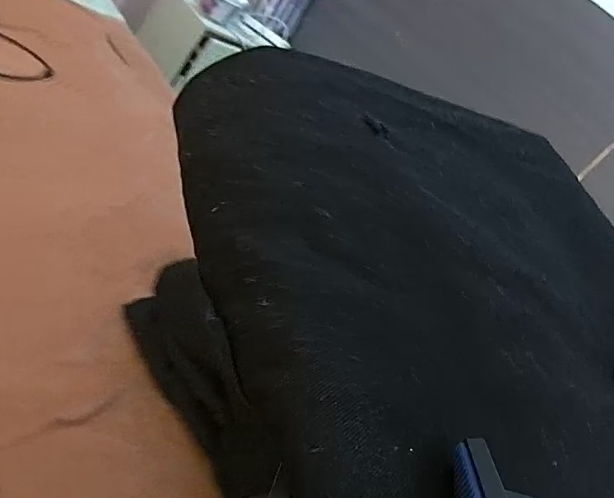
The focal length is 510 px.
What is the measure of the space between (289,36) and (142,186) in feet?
3.850

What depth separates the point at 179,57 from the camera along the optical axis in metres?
1.238

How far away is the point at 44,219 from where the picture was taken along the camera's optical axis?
396mm

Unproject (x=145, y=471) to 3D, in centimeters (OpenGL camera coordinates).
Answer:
(-10.8, -13.8, -29.3)

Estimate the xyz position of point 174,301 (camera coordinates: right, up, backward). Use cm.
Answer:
(-9.4, -3.5, -35.0)

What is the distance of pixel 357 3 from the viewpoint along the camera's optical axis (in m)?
1.384

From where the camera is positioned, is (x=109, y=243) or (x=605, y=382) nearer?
(x=605, y=382)

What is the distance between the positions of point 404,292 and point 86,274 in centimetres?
31.5

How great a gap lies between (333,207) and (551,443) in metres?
0.103

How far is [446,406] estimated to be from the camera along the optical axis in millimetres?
128

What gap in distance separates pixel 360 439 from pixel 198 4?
1.402 m

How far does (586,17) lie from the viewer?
1006mm

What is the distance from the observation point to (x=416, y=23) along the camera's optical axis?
4.173 feet

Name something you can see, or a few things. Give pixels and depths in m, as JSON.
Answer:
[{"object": "black pants", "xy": [416, 287], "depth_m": 0.152}]

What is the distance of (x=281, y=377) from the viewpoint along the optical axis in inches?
4.48

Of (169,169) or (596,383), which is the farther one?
(169,169)

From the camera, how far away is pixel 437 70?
4.060 feet

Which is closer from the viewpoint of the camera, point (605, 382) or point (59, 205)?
point (605, 382)
